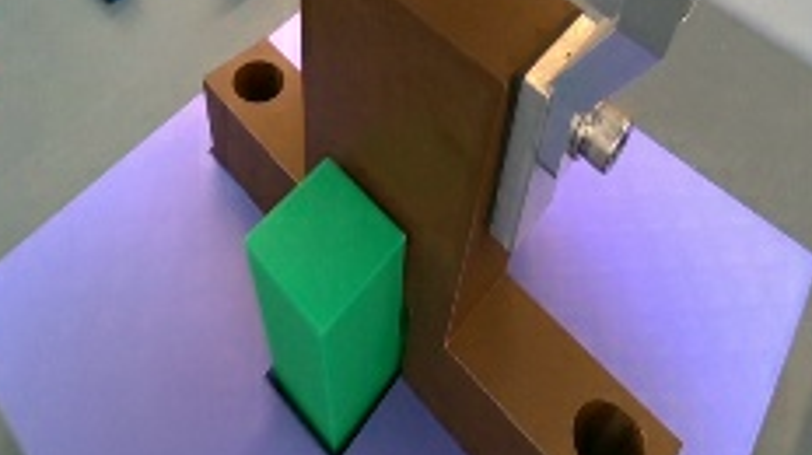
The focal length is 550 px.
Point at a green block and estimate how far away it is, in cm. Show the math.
Location: (327, 267)
Edges: (274, 360), (404, 237)
Size in the image = sqrt((404 - 274)^2 + (360 - 237)^2) = 179 px
Physical size ≈ 4.8 cm
Distance = focal length * physical size / size in the image = 550 * 4.8 / 179 = 14.7 cm
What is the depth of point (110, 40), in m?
0.339
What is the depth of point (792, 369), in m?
0.246
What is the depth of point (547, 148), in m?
0.112
